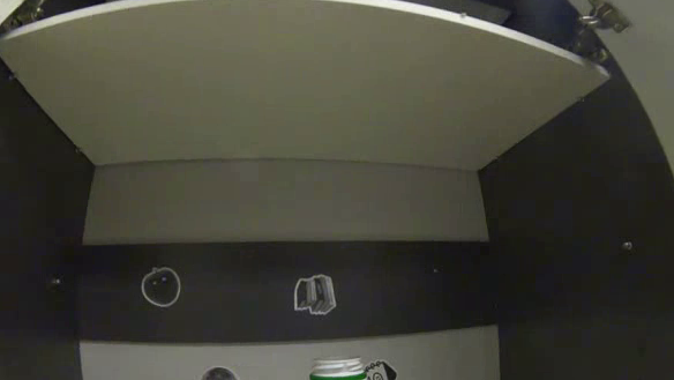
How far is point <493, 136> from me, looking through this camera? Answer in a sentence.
The distance between the lens and point <493, 136> is 16.8 in.
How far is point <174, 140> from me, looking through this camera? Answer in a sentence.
The distance between the lens and point <174, 140> is 15.6 in.
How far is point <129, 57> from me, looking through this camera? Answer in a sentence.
The distance between the lens and point <129, 57> is 10.1 in.
